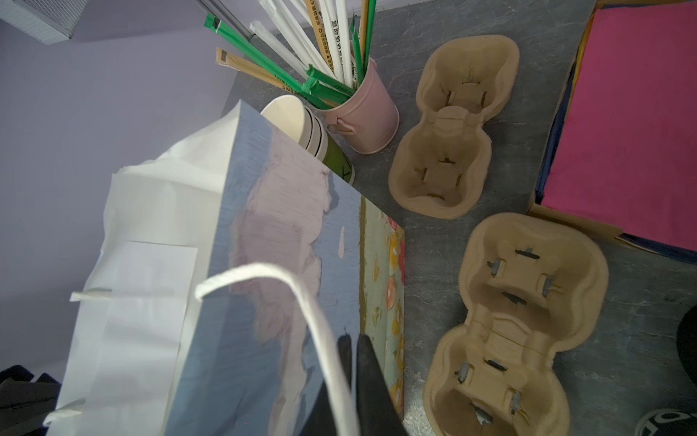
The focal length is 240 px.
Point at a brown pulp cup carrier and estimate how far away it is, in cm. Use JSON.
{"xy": [468, 77], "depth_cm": 32.2}
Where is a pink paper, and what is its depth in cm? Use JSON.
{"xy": [623, 174], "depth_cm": 20.3}
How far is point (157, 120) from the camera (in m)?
0.61
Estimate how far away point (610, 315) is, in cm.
22.4
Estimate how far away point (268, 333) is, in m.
0.12
